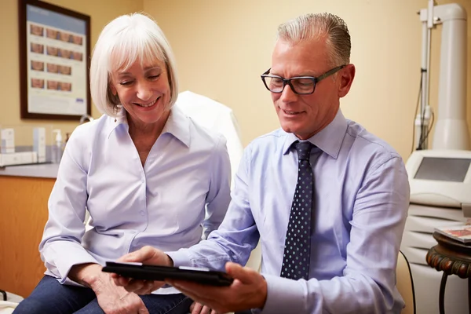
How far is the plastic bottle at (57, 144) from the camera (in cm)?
290.2
